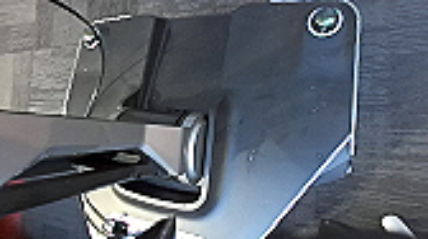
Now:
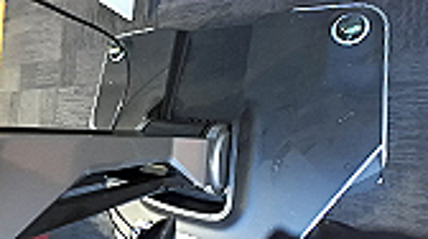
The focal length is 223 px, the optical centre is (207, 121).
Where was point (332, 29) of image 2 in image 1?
[307, 21]
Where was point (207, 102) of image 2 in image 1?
[185, 93]
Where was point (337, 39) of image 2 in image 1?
[312, 31]
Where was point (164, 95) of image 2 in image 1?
[141, 84]
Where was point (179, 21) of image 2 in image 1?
[159, 8]
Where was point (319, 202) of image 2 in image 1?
[292, 190]
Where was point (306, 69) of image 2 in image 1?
[283, 60]
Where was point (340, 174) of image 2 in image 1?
[311, 163]
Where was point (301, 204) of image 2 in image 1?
[275, 193]
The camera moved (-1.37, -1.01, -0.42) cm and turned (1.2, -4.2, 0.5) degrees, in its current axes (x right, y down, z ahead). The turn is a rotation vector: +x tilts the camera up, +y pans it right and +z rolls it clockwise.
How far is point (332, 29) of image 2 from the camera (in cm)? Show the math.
Same point in image 1: (307, 21)
Lens distortion: small
Corrected for the turn = (307, 21) rotated by (-1.2, 4.2, -0.5) degrees = (325, 22)
Parallax in x = 325 - 332 = -7 px, too small to triangulate
Depth by eye ~ 39.4 cm
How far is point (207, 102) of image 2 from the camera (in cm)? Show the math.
Same point in image 1: (185, 93)
Lens distortion: small
Corrected for the turn = (185, 93) rotated by (-1.2, 4.2, -0.5) degrees = (201, 98)
Parallax in x = 201 - 207 = -6 px, too small to triangulate
Depth by eye ~ 50.6 cm
